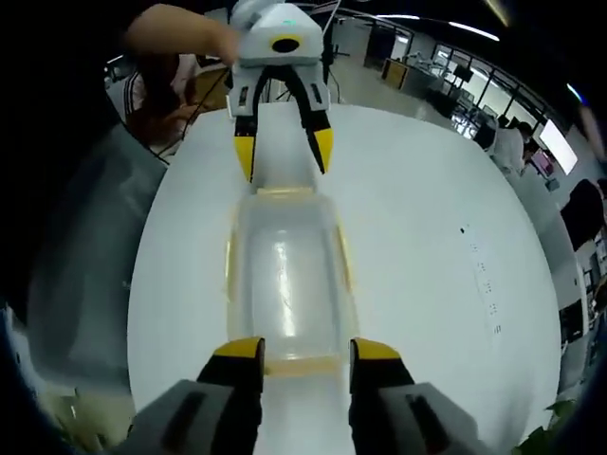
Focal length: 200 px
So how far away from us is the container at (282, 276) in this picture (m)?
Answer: 0.246 m
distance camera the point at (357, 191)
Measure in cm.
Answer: 32.6 cm
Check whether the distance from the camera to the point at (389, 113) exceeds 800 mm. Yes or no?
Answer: no
